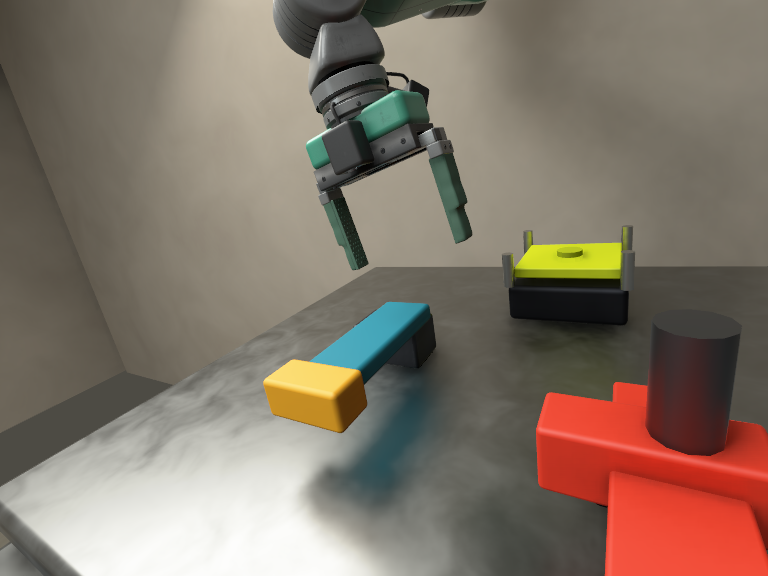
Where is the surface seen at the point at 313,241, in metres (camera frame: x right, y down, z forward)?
(-0.272, -0.180, 1.503)

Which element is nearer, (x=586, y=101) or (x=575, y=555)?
(x=575, y=555)

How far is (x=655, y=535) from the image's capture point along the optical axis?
18.4cm

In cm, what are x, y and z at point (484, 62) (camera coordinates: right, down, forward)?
(25.9, -58.1, 100.3)

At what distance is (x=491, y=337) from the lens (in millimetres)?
557

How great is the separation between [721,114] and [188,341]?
2.415 m

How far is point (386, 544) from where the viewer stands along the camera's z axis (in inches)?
11.10

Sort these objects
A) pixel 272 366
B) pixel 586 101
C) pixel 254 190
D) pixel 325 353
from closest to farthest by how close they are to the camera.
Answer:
1. pixel 325 353
2. pixel 272 366
3. pixel 586 101
4. pixel 254 190

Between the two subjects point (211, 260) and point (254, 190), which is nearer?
point (254, 190)

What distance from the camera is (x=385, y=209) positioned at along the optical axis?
1297mm

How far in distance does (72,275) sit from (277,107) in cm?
214.3

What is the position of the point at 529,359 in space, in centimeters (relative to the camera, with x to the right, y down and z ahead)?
(18.2, 8.9, 48.6)

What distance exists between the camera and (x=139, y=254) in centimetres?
217.8

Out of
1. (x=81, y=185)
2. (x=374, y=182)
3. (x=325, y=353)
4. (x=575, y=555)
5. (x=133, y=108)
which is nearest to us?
(x=575, y=555)

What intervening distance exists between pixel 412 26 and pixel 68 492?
120.1 centimetres

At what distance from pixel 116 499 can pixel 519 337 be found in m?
0.494

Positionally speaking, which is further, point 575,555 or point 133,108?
point 133,108

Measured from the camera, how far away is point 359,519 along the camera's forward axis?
30.5 cm

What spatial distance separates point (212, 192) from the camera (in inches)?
66.77

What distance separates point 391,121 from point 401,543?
0.320 m

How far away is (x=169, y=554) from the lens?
0.302 m

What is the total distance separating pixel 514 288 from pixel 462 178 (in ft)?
2.093

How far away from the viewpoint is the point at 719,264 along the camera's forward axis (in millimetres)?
906
